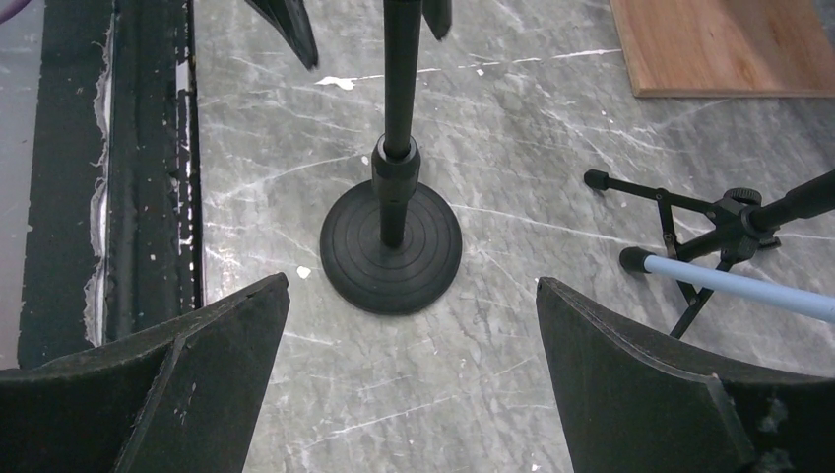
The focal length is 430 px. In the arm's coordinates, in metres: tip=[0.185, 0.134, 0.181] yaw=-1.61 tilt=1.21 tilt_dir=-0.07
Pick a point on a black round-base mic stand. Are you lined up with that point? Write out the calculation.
Black round-base mic stand: pixel (390, 240)
Where the gripper would land if it went straight down: (397, 340)
Offset right in the picture ≈ -0.008 m
Offset up in the picture ≈ 0.067 m
Picture right, in the arm's axes = (cos(yaw), sin(yaw)) = (cos(-1.61), sin(-1.61)) = (-0.039, -0.999)
Picture up, in the arm's axes = (-sin(yaw), cos(yaw)) = (0.999, -0.039)
Move = offset right × picture right + offset up × picture up = -0.008 × (-0.039, -0.999) + 0.067 × (0.999, -0.039) = (0.067, 0.005) m
Goal = tip + move = (0.185, 0.134) + (0.067, 0.005) = (0.252, 0.139) m
Distance to move = √(0.067² + 0.005²) = 0.067 m
Lined up (within 0.02 m)? 0.067 ≥ 0.02, so no
